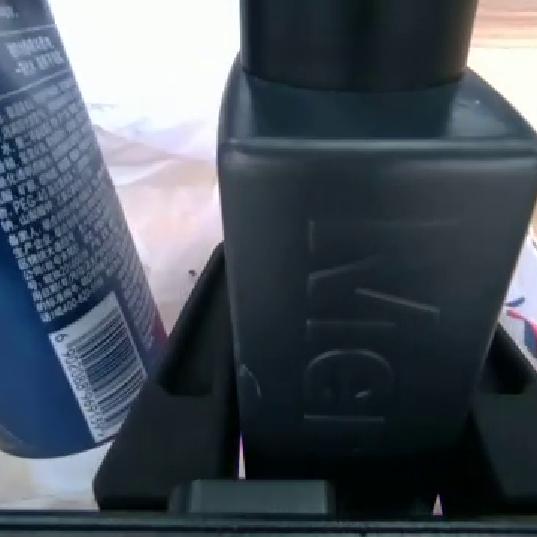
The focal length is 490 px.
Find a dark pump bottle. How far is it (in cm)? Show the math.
Pixel: (381, 157)
Edge pixels: (225, 230), (525, 230)
Size in pixels = 525 - 225 = 300 px
True size ≈ 3.5 cm
Distance from the camera = focal length · true size / size in pixels = 490 · 3.5 / 300 = 5.7 cm
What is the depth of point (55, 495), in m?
0.14
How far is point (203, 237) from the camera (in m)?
0.23
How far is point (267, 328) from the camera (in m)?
0.07
